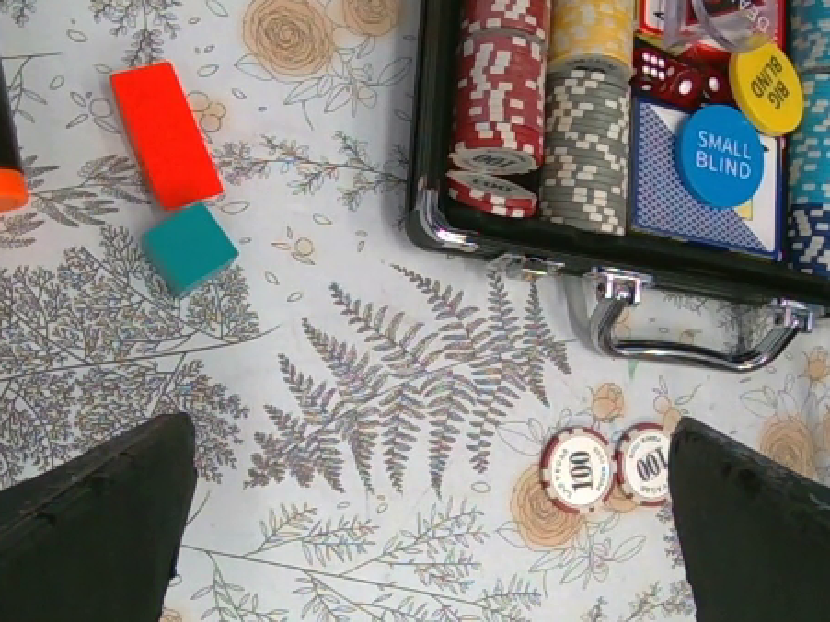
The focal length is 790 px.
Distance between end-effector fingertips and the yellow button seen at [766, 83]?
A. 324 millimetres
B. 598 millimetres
A

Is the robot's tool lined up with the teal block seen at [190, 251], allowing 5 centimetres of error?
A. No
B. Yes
A

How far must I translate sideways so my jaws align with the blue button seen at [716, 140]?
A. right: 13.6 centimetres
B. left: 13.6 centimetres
A

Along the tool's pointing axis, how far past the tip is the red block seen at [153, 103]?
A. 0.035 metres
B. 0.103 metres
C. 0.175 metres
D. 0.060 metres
C

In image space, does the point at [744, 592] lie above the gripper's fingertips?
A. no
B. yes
A

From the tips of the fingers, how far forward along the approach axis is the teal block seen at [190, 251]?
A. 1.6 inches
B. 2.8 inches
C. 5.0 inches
C

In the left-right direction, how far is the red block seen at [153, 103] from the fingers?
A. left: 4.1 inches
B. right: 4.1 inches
A

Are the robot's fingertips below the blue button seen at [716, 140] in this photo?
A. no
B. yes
B

